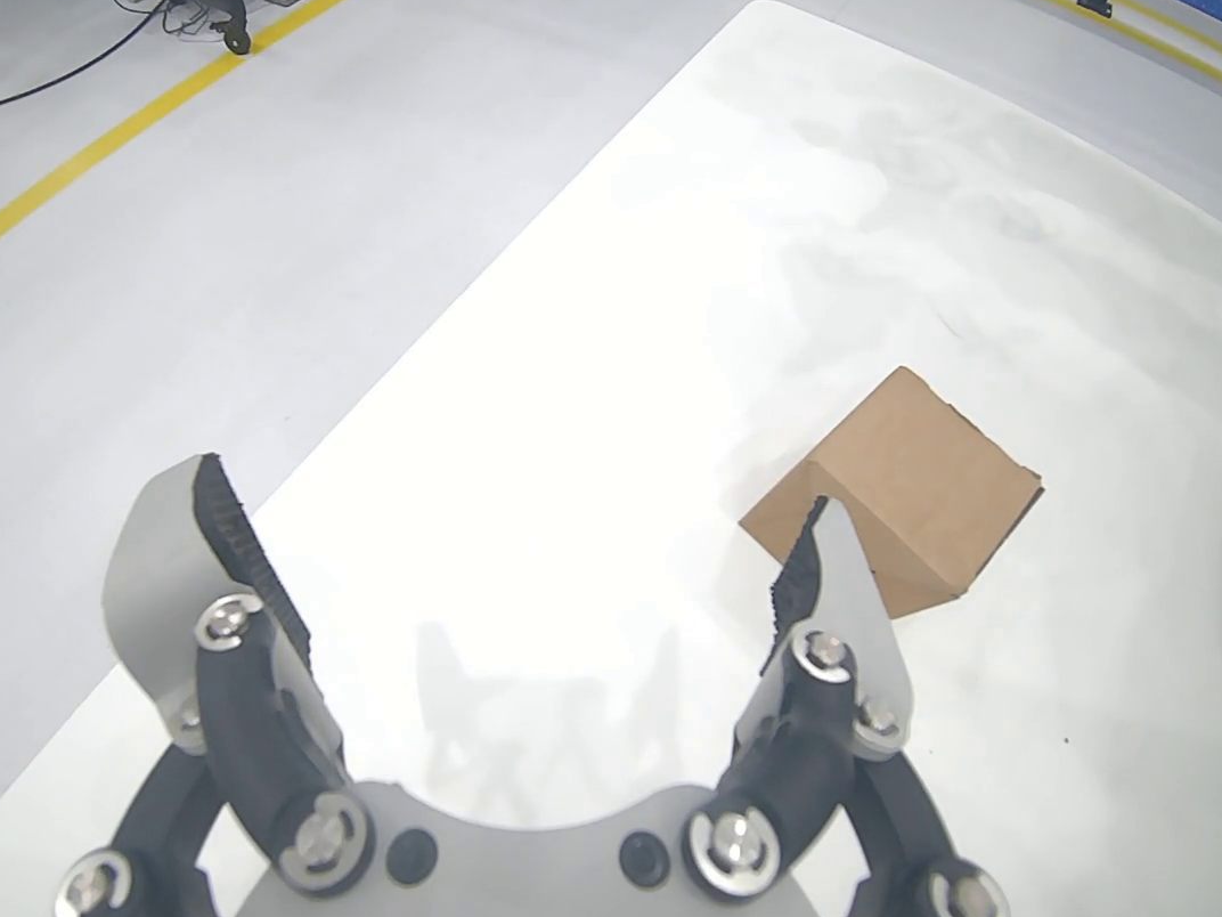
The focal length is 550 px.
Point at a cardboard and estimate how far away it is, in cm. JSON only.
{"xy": [933, 495], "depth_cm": 22.8}
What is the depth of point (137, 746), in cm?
24.2
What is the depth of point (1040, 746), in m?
0.26
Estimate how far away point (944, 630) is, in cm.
28.5
